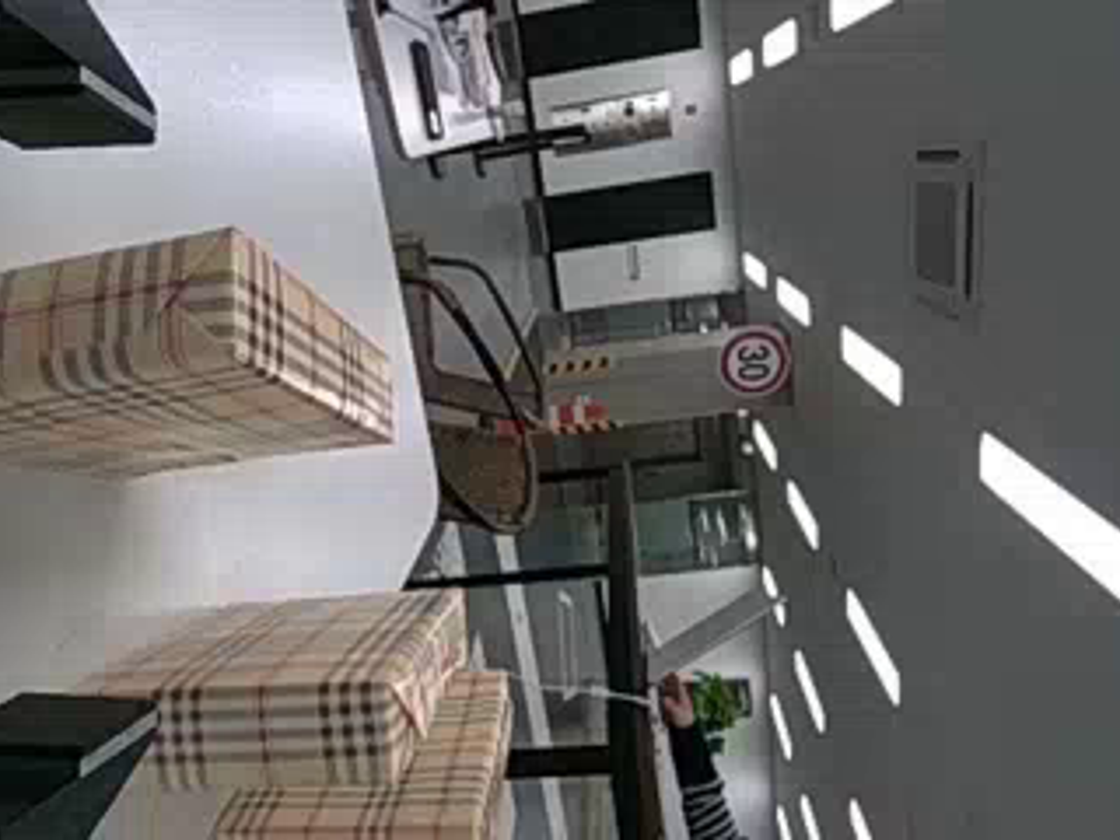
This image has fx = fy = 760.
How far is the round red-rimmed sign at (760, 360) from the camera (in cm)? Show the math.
Actual size ≈ 42.0 cm
Opposite edges: (722, 360), (789, 360)
Apparent size = 789 − 722 = 67 px
Depth = focal length × actual size ÷ apparent size = 760 × 42.0 ÷ 67 = 476.4 cm
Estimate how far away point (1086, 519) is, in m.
2.915
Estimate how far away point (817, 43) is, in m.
5.669
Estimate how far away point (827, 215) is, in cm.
587.4
